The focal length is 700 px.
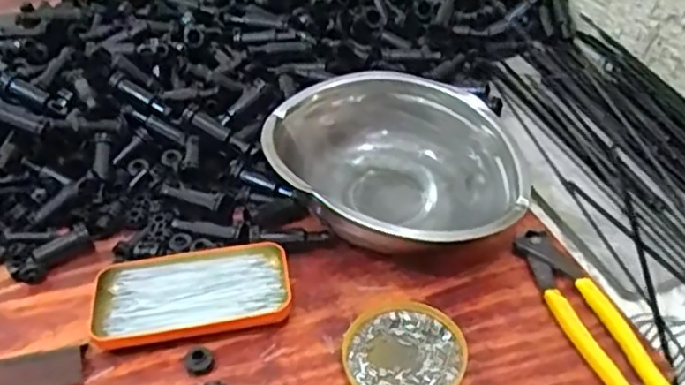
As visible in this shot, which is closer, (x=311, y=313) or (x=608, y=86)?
(x=311, y=313)

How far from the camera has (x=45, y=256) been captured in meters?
0.56

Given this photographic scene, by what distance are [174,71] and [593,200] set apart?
16.46 inches

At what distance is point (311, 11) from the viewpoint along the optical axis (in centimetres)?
80.2

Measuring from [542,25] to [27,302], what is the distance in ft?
2.06

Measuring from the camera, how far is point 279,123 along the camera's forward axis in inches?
23.97

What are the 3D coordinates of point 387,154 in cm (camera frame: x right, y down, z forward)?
(4.1, -3.4, 64.2)

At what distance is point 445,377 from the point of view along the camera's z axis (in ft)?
1.55

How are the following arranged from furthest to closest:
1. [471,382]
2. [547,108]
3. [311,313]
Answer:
1. [547,108]
2. [311,313]
3. [471,382]

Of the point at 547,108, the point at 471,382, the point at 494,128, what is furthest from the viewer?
the point at 547,108

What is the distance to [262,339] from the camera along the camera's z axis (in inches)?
19.83

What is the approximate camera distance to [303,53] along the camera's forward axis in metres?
0.73

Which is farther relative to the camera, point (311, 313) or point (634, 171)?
point (634, 171)

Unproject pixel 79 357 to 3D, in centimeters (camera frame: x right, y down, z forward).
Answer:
(-18.7, 11.7, 49.6)

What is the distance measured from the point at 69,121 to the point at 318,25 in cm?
29.1

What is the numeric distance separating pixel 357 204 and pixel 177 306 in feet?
0.59

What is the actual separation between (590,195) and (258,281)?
0.31 meters

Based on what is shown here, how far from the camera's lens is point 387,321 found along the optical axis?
50.7 cm

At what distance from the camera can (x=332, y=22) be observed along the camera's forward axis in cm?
78.3

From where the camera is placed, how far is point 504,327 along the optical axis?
0.51m

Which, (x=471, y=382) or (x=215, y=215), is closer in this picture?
(x=471, y=382)

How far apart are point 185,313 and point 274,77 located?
279mm

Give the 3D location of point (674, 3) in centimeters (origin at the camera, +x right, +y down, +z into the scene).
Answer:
(32.5, -18.5, 68.5)
